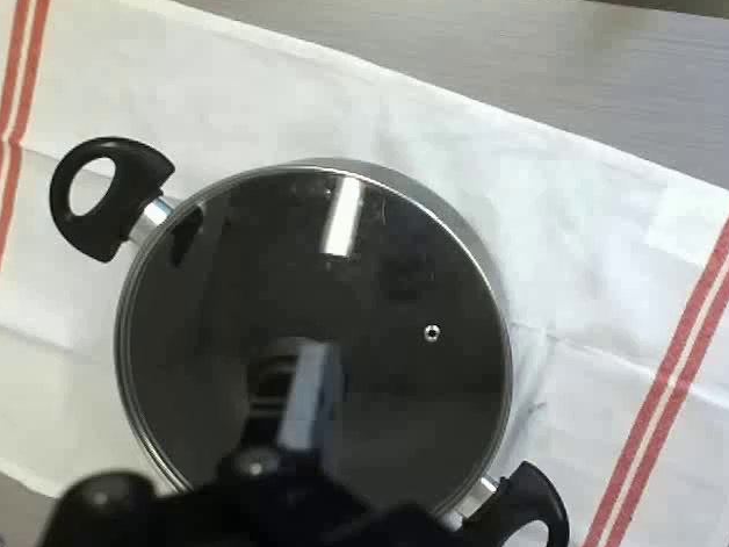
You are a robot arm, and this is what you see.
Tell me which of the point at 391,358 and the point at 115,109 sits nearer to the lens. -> The point at 391,358
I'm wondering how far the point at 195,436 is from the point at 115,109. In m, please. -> 0.25 meters
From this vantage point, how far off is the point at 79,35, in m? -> 0.62 meters
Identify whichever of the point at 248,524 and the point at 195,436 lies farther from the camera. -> The point at 195,436
